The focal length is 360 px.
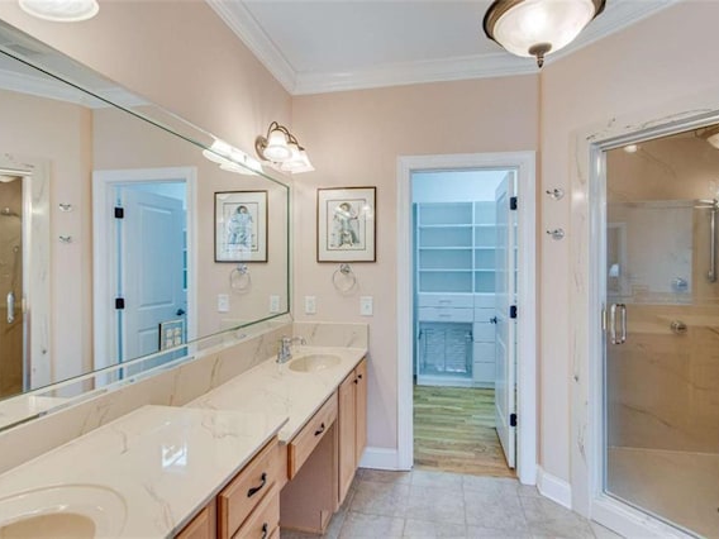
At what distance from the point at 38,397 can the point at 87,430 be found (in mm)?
176

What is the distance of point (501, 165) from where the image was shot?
7.41 feet

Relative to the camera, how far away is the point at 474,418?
320cm

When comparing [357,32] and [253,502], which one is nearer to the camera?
[253,502]

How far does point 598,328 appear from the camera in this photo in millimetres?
1947

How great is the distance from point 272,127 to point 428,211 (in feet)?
8.38

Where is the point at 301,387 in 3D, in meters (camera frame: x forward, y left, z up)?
(1.67, 0.26, -0.54)

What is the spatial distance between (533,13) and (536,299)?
154cm

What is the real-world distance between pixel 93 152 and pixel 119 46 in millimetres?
393

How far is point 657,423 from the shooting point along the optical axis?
1967 mm

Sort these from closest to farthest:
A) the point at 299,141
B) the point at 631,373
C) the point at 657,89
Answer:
the point at 657,89 < the point at 631,373 < the point at 299,141

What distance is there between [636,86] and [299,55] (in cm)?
186

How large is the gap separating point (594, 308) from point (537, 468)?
1.09 metres

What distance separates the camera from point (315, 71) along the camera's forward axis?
244 cm

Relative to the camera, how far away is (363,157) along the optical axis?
8.07 ft

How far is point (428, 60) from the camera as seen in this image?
228cm

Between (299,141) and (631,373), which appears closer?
(631,373)

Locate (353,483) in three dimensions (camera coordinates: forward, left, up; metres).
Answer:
(2.28, 0.03, -1.35)

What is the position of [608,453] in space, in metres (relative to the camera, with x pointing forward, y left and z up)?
(1.97, -1.39, -1.03)

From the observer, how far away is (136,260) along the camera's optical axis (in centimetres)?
134

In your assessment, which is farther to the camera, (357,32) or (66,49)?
(357,32)

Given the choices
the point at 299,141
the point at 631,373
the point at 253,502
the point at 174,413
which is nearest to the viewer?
the point at 253,502

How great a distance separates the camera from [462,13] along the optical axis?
1.86 meters
